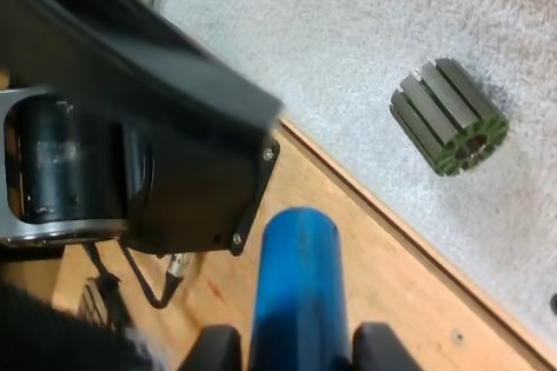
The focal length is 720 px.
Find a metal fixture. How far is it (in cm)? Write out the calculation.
Position in the image: (456, 127)
Opposite edges: (415, 73), (481, 160)
Apparent size = sqrt((481 - 415)^2 + (160 - 73)^2) = 109 px
Physical size: about 5.3 cm
Depth = focal length * physical size / apparent size = 720 * 5.3 / 109 = 35.0 cm
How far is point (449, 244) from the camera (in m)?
0.36
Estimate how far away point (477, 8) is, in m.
0.35
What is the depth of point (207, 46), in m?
0.55
